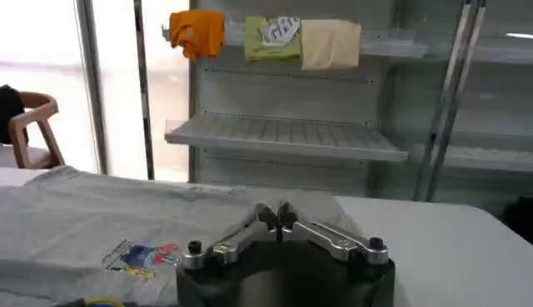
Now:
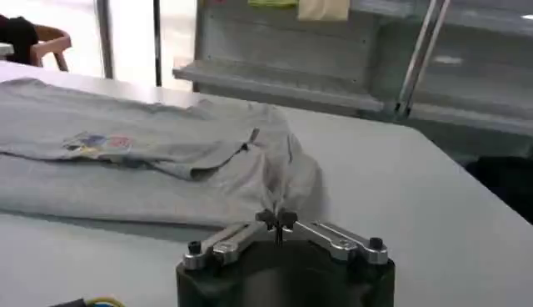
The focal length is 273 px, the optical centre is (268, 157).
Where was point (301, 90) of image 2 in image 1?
[312, 146]
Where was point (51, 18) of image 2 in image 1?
[37, 84]
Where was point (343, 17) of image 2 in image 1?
[353, 64]
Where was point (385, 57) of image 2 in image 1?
[400, 99]
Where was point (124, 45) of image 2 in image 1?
[115, 105]
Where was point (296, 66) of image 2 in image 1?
[300, 114]
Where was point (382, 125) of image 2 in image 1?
[445, 214]
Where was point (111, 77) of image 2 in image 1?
[102, 138]
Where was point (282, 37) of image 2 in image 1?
[283, 86]
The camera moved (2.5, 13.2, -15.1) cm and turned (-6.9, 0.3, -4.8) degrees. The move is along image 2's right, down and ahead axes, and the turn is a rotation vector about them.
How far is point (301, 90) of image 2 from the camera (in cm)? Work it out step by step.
Match in image 1: (312, 146)
Lens distortion: small
Without the rotation = (312, 146) rotated by (6.9, -0.3, 4.8) degrees = (313, 117)
Parallax in y = 117 − 90 = 27 px
Pixels from centre = 117 − 157 = -40 px
Depth = (focal length × move down − pixels from centre × move ahead) / parallax = (273 × 13.2 − (-40) × (-15.1)) / 27 = (3603.6 − 604) / 27 = 2999.6 / 27 = 111.1 cm
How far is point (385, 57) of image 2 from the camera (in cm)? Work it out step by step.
Match in image 1: (400, 99)
Lens distortion: small
Without the rotation = (400, 99) rotated by (6.9, -0.3, 4.8) degrees = (408, 76)
Parallax in x = 408 − 385 = 23 px
Pixels from centre = 408 − 268 = 140 px
Depth = (focal length × move right − pixels from centre × move ahead) / parallax = (273 × 2.5 − 140 × (-15.1)) / 23 = (682.5 − (-2114)) / 23 = 2796.5 / 23 = 121.6 cm
